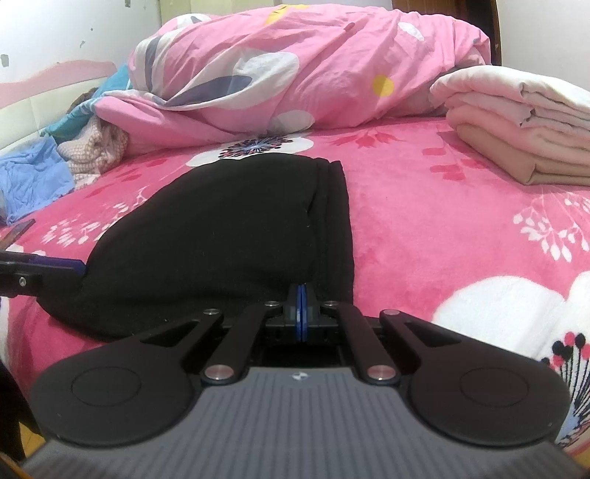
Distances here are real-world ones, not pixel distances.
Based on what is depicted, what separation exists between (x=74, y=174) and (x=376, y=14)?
2.949 ft

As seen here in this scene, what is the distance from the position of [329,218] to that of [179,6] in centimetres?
264.8

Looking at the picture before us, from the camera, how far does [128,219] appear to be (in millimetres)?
240

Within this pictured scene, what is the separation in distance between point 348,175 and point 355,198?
68 millimetres

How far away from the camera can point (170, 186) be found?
30.9cm

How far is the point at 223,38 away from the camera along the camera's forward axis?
1.521 feet

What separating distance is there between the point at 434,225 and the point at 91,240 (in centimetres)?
36.2

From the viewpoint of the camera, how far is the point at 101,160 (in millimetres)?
564

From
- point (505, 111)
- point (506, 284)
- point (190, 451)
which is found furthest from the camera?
point (505, 111)

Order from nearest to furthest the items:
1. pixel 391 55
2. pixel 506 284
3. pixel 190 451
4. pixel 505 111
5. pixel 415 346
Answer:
pixel 190 451
pixel 415 346
pixel 506 284
pixel 505 111
pixel 391 55

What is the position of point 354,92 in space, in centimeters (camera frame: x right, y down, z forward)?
(10.8, -27.1, 49.4)

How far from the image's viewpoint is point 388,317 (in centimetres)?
8.9

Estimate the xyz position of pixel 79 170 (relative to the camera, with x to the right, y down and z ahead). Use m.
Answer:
(-0.574, -0.150, 0.534)

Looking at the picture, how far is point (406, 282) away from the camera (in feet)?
0.519

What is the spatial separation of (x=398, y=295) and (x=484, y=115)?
1.140 feet

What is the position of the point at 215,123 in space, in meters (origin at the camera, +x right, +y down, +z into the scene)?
(-0.180, -0.224, 0.539)

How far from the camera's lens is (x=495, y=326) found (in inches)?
4.53

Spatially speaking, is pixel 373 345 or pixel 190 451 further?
pixel 373 345

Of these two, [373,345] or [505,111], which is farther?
[505,111]

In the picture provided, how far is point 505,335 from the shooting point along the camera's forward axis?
108 mm

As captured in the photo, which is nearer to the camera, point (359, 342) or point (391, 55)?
point (359, 342)

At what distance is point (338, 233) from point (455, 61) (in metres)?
0.681

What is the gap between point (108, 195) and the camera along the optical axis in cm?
40.4
